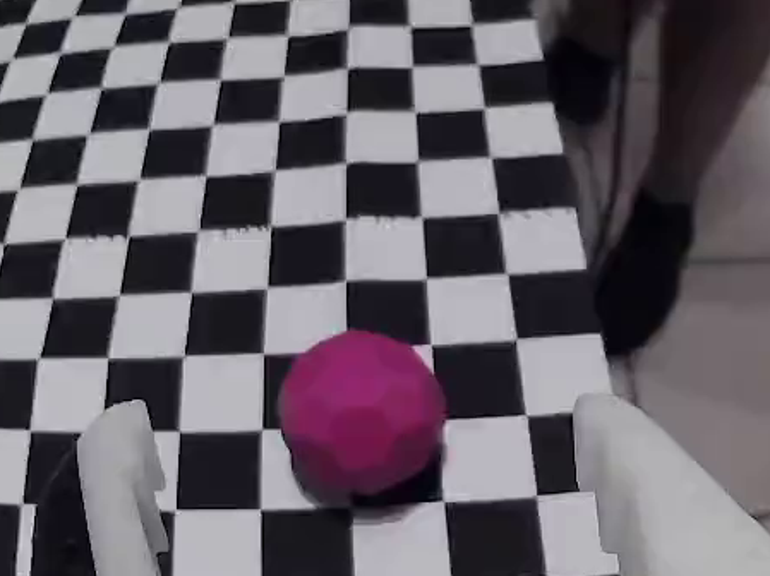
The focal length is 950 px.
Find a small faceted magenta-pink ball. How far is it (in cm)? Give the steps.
Location: (362, 402)
Opposite edges: (287, 442), (436, 382)
Apparent size = √((436 − 287)² + (442 − 382)²) = 161 px
Physical size ≈ 3.2 cm
Depth = focal length × physical size ÷ apparent size = 950 × 3.2 ÷ 161 = 18.9 cm
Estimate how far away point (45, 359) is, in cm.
21.1
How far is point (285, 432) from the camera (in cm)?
18.2
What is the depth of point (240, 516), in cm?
19.1
